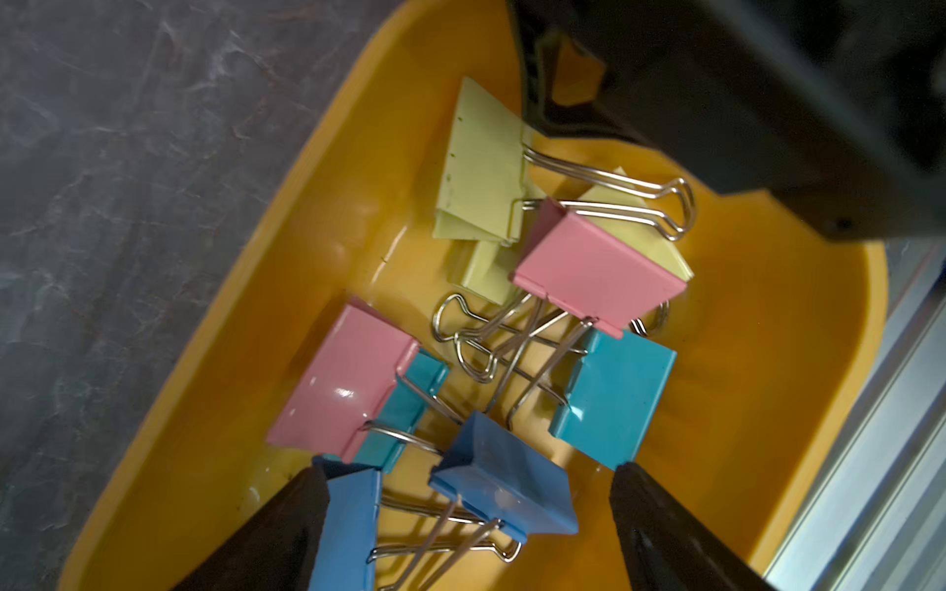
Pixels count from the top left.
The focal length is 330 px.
Sliding the blue clip near 619,376 over to the pink clip near 579,269 would move it in the image in this vertical direction: up.
As seen in the photo, from the blue clip near 619,376 the gripper is off to the left.
Compared with the jaws, the pink clip near 579,269 is further to the right in the image.
